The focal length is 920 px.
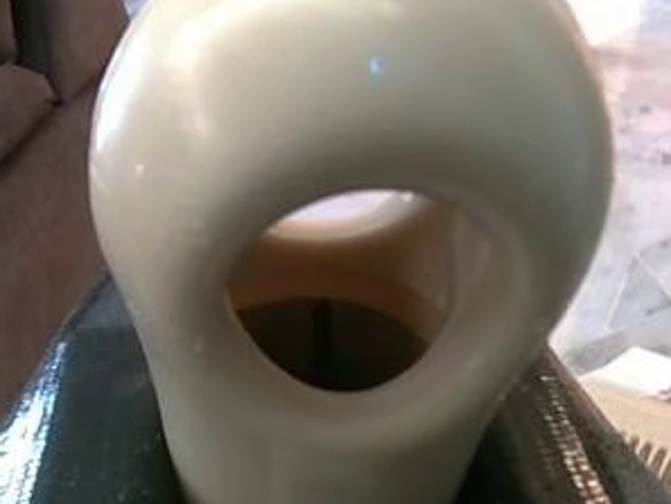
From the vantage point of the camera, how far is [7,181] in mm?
965

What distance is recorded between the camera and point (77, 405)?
0.210 feet

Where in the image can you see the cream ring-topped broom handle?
(353, 35)

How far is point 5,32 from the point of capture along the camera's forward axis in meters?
1.01

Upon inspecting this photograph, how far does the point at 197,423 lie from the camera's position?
0.194 feet

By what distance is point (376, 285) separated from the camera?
66 millimetres

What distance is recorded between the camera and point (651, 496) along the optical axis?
0.222 feet

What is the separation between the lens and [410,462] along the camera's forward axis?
6.0 centimetres

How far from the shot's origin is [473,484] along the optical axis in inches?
2.64
